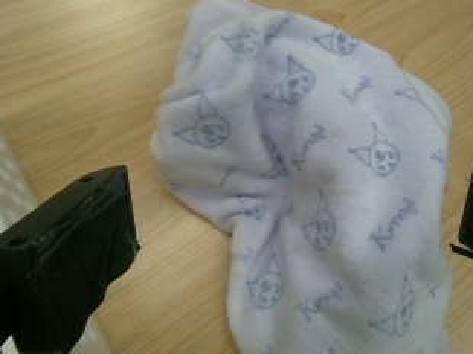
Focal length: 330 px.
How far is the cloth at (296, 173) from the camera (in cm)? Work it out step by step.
Real span ~ 15.1 cm
Opposite edges: (160, 173), (446, 173)
Span in the image = 446 - 160 = 286 px
Depth = focal length * real span / span in the image = 330 * 15.1 / 286 = 17.4 cm
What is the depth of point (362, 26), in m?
0.294
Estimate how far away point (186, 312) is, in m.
0.190
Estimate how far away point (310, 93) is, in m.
0.173
